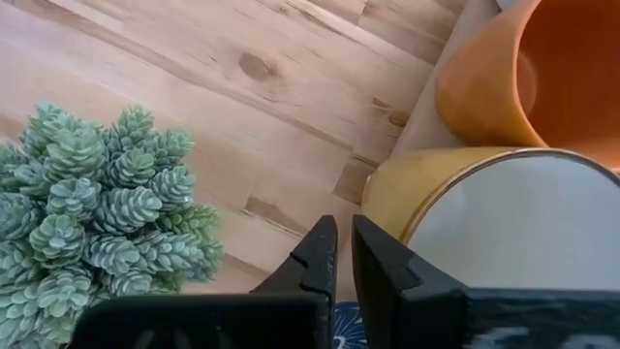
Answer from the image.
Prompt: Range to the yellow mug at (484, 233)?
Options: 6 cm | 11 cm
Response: 11 cm

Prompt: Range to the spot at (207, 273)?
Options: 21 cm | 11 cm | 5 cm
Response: 21 cm

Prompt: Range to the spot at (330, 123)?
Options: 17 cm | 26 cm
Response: 26 cm

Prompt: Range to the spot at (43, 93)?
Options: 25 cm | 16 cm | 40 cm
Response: 25 cm

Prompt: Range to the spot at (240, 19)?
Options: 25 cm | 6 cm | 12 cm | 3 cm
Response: 25 cm

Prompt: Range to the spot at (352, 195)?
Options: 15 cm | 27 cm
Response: 27 cm

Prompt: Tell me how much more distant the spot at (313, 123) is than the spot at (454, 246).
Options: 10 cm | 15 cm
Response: 15 cm

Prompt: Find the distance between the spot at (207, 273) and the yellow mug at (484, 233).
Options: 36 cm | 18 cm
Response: 18 cm

